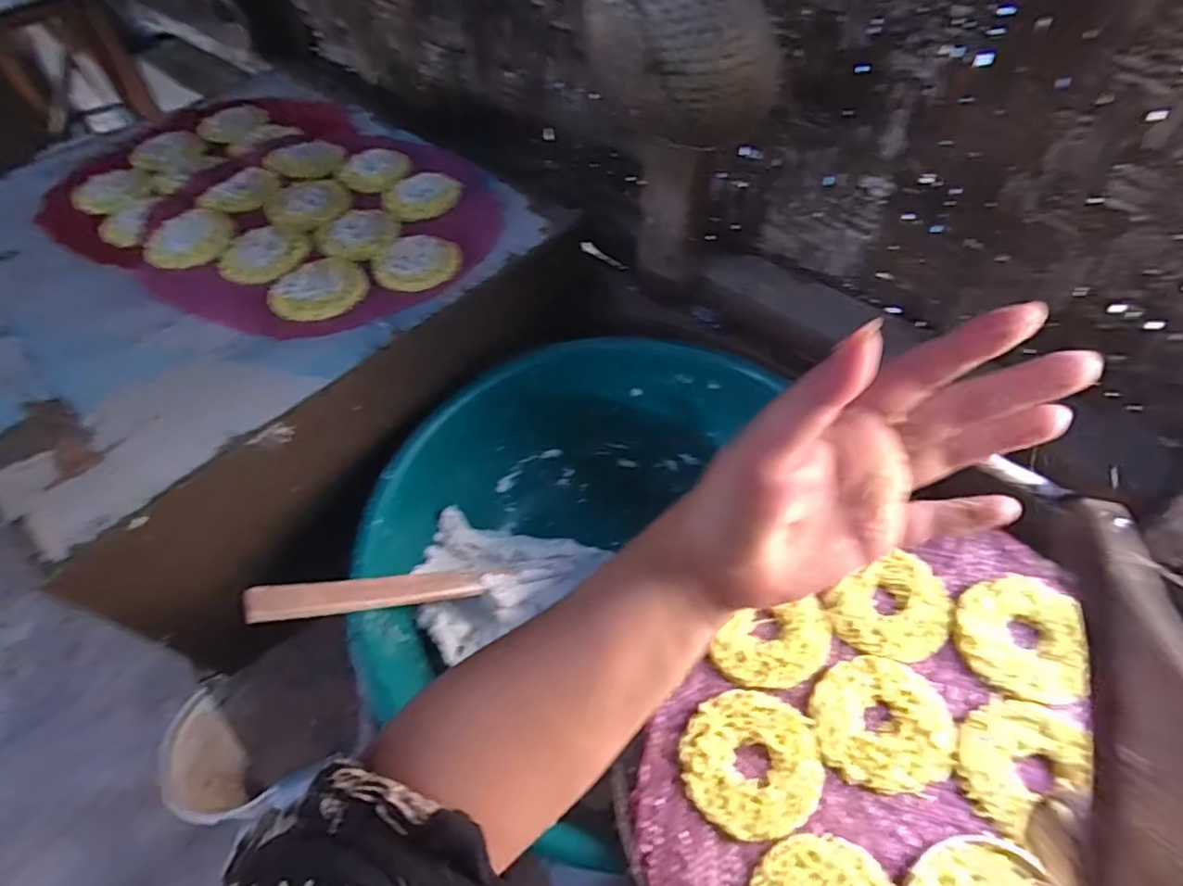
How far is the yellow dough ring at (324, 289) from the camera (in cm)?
52.9
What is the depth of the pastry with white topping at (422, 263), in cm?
54.8
